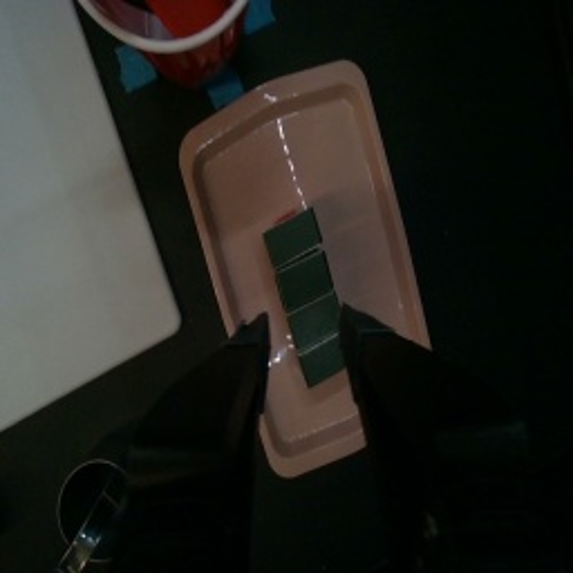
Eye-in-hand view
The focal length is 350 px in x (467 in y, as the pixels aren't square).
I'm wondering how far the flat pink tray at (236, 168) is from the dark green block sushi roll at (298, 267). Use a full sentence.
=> The actual distance between the dark green block sushi roll at (298, 267) and the flat pink tray at (236, 168) is close to 7.9cm.
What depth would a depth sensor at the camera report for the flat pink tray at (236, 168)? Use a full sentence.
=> The estimated depth of the flat pink tray at (236, 168) from the camera is 26.9cm.
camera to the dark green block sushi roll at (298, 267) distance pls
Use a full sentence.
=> Along the camera's viewing axis, the dark green block sushi roll at (298, 267) is 24.3cm out.
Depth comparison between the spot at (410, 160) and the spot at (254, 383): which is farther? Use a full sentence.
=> From the camera's viewpoint, the farther of the spot at (410, 160) and the spot at (254, 383) is the spot at (410, 160).
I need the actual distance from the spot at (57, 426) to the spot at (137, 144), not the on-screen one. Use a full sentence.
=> Taking depth into account, the spot at (57, 426) and the spot at (137, 144) are 17.1cm apart.
